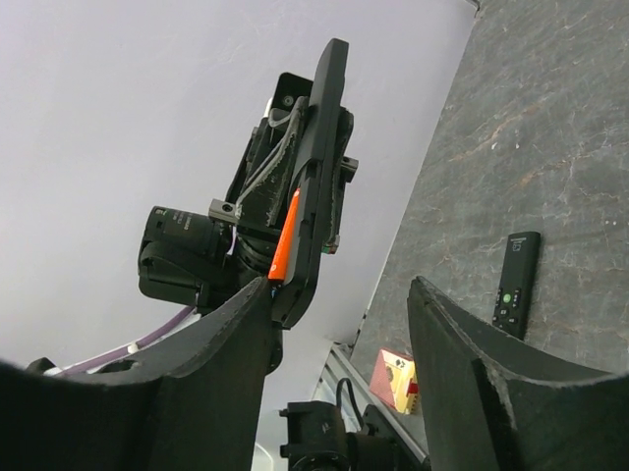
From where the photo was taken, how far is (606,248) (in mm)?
345

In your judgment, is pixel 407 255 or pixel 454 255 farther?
pixel 407 255

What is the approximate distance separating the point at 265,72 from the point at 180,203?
0.262 m

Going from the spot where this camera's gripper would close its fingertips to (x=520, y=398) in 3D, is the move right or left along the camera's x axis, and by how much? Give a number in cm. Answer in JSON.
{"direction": "right", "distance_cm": 1.8}

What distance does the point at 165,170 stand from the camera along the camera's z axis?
70.1cm

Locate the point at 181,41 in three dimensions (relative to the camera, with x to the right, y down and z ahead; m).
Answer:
(-0.209, -0.306, 0.685)

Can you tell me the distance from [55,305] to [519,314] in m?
0.668

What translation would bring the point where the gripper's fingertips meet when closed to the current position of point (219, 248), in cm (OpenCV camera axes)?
(-7.5, -0.8, 15.4)

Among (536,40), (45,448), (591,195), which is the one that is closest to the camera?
(45,448)

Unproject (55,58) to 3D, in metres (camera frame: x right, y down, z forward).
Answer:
(-0.379, -0.260, 0.648)

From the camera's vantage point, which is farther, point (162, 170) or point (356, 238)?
point (356, 238)

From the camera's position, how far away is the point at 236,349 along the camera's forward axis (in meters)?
0.101

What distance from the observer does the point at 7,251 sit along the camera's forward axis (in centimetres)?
66.4

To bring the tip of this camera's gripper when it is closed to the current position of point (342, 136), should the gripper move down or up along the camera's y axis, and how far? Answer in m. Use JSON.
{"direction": "up", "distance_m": 0.062}

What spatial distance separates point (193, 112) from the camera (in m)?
0.701

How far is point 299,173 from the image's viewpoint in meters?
0.177

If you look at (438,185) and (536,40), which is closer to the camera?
(536,40)

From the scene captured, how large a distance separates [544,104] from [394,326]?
35.9cm

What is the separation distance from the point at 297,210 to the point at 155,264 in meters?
0.169

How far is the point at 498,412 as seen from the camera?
0.204ft

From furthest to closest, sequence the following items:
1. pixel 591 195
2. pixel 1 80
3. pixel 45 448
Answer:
pixel 1 80, pixel 591 195, pixel 45 448

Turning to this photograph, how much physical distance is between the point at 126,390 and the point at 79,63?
739 millimetres

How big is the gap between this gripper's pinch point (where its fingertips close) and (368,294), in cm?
66.8

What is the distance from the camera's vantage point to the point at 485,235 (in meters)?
0.502

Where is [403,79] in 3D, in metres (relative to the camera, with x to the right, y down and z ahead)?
(0.166, -0.288, 0.777)

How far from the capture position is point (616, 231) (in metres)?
0.341

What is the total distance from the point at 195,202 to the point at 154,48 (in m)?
0.246
